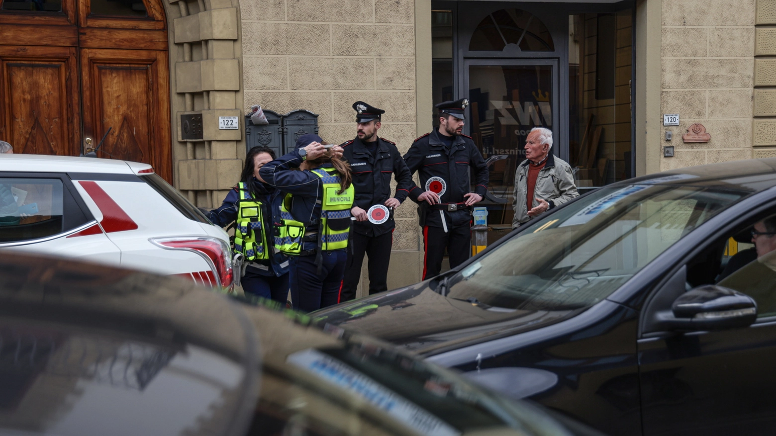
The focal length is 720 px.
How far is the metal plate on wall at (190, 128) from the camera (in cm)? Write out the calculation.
Edges: (191, 113), (191, 139)
Physical span ≈ 29.1 cm
Span in the image = 139 - 113 = 26 px
Distance = focal length * physical span / span in the image = 720 * 29.1 / 26 = 805.8 cm
